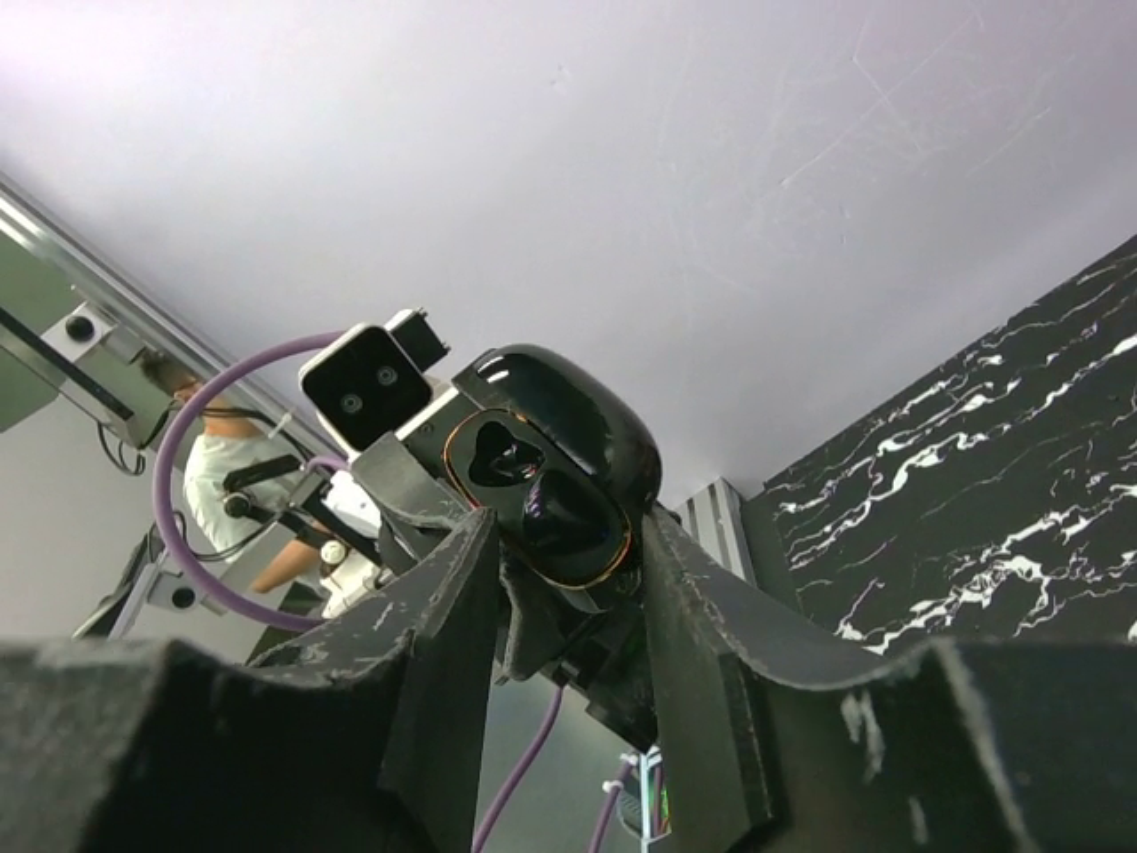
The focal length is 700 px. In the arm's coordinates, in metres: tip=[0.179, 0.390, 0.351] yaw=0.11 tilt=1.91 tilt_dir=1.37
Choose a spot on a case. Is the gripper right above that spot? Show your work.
Case: pixel (532, 466)
Spot straight below the gripper: (567, 524)
Error right in the image ~ 0.002 m
Error up in the image ~ 0.006 m
Image right, in the arm's axes = (cos(yaw), sin(yaw)) = (cos(0.11), sin(0.11)) = (0.994, 0.110)
Image up, in the arm's axes = (-sin(yaw), cos(yaw)) = (-0.110, 0.994)
Move = error right * image right + error up * image up = 0.002 * (0.994, 0.110) + 0.006 * (-0.110, 0.994) = (0.001, 0.006) m
New position = tip + move = (0.179, 0.390) + (0.001, 0.006) = (0.180, 0.396) m
Length of the move = sqrt(0.001**2 + 0.006**2) = 0.006 m
Lined up (within 0.02 m)? 0.006 < 0.02, so yes
